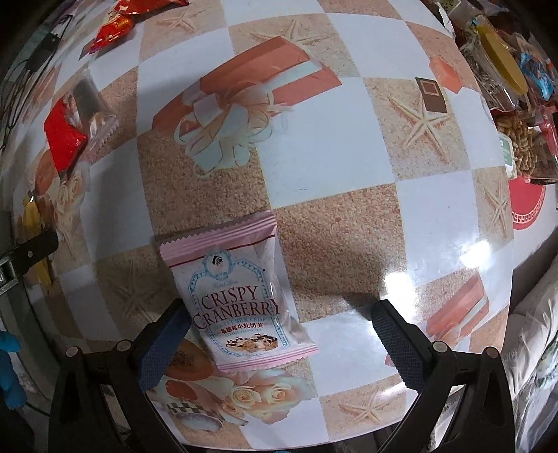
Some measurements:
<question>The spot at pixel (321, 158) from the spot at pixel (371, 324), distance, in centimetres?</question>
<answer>9.0 cm</answer>
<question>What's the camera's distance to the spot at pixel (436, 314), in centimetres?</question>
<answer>10.3 cm</answer>
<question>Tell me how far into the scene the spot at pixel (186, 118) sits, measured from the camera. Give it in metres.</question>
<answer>0.088 m</answer>
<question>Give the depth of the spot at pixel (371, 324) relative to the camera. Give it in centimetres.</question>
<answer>10.4 cm</answer>
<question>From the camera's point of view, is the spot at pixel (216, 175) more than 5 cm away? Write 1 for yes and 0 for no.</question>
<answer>1</answer>
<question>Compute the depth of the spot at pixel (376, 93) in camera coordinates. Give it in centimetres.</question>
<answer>8.6 cm</answer>
